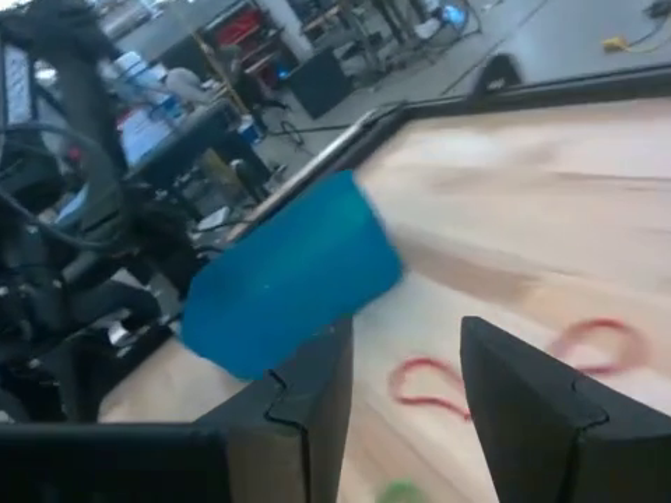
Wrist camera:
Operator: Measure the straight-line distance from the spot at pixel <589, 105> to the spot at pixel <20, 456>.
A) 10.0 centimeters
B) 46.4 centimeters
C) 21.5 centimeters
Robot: B
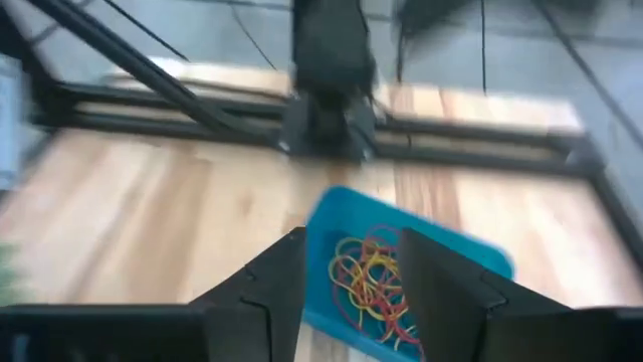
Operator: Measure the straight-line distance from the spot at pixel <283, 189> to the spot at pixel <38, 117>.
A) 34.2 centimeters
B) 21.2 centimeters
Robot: A
